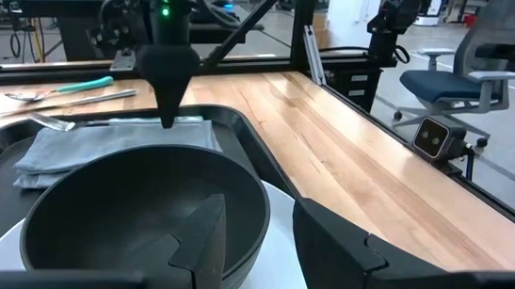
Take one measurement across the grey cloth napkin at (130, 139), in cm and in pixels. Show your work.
Actual size ≈ 26.1 cm
Opposite edges: (14, 164), (210, 122)
Size in the image = √((210 − 14)² + (164 − 122)²) = 200 px
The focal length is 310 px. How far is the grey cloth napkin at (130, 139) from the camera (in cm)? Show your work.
Depth = focal length × actual size ÷ size in the image = 310 × 26.1 ÷ 200 = 40.5 cm
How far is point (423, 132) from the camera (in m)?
0.408
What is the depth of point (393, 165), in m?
0.394
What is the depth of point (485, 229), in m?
0.300
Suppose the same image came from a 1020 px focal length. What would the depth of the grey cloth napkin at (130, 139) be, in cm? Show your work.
Depth = focal length × actual size ÷ size in the image = 1020 × 26.1 ÷ 200 = 133.1 cm
